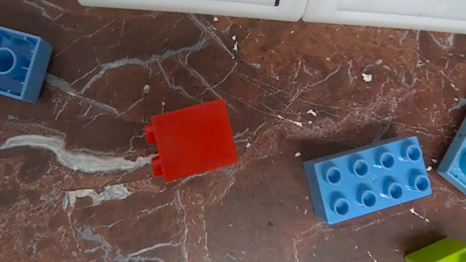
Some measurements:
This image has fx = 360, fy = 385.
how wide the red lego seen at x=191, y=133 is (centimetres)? 3.8 centimetres
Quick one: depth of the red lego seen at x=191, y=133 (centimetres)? 18.2 centimetres
